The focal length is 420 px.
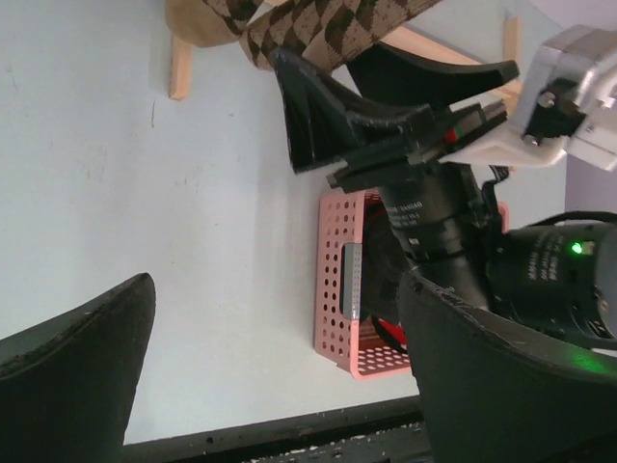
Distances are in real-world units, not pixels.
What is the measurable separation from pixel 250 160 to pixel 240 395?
0.847 feet

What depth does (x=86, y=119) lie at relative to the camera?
354 millimetres

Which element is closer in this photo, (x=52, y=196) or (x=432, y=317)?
(x=432, y=317)

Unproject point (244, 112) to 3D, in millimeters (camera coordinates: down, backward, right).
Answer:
(-130, -448, -71)

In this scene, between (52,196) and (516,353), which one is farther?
(52,196)

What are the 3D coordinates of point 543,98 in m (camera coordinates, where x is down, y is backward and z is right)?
(-0.057, -0.183, 0.100)

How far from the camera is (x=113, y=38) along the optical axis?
0.367 metres

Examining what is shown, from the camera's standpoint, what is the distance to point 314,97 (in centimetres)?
25.2

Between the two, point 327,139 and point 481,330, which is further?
point 327,139

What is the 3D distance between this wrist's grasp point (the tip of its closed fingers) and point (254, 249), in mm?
312

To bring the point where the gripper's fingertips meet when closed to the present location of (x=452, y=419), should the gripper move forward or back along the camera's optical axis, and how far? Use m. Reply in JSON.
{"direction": "back", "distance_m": 0.043}

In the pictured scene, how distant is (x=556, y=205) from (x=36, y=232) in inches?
36.11

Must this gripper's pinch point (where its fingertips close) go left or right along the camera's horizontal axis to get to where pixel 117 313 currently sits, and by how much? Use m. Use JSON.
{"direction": "left", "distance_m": 0.041}

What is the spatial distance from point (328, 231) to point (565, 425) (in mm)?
427

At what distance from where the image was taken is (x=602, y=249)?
0.194 m

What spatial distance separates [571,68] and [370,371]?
0.355 m

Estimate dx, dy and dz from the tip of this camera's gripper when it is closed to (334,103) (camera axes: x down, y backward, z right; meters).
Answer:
(-0.091, -0.089, 0.026)

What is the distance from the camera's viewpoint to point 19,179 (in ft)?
1.063

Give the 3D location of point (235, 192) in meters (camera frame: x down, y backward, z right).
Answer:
(-0.042, -0.443, -0.079)

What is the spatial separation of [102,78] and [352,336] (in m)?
0.345

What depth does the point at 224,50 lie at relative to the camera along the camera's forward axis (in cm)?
43.4

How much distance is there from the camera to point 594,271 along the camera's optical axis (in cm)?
19.2

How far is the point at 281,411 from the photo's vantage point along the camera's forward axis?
18.92 inches

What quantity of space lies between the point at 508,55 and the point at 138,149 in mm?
679

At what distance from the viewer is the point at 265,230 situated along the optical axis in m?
0.465

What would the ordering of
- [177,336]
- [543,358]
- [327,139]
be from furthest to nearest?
[177,336], [327,139], [543,358]

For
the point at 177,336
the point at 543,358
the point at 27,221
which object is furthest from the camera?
the point at 177,336
